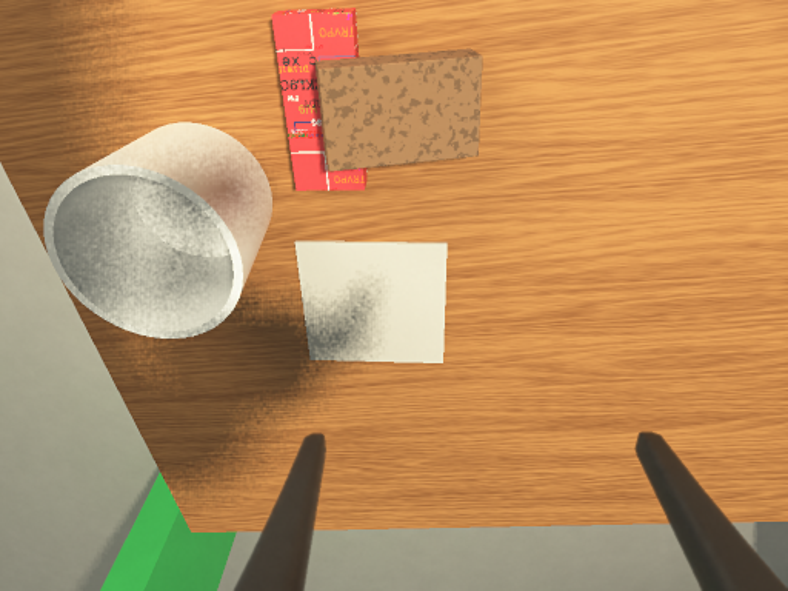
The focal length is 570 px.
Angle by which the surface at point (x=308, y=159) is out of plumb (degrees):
90
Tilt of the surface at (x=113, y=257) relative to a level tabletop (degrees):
87
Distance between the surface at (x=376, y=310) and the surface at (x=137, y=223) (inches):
6
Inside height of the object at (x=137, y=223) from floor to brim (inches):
3
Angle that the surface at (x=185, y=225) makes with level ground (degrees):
0
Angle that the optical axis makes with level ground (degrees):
56
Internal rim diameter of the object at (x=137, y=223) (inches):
3
